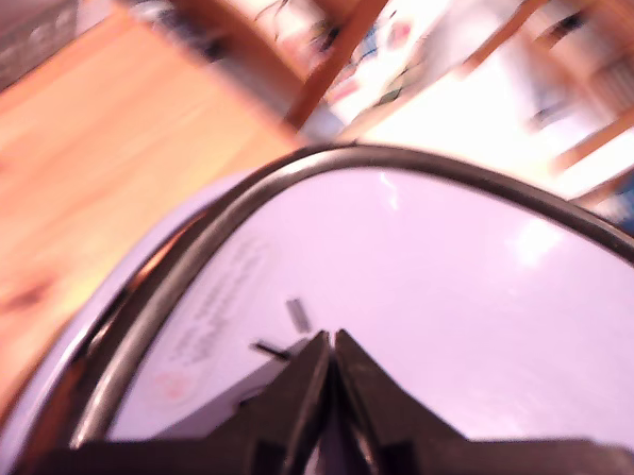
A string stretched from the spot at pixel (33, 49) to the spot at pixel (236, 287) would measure 305 mm.
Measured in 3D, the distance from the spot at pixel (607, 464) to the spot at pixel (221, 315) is 118 mm.
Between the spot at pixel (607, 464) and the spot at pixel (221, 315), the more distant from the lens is the spot at pixel (221, 315).
